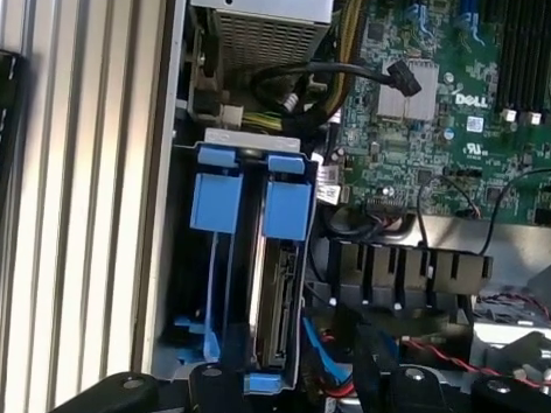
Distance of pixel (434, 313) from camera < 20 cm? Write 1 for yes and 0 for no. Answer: 0
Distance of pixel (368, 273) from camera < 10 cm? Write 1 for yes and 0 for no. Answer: 0
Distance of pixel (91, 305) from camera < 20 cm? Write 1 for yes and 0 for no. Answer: 0
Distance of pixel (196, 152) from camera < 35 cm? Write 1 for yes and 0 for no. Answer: 1
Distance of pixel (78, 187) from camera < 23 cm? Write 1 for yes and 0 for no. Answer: 0
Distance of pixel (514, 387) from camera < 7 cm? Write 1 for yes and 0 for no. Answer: 0
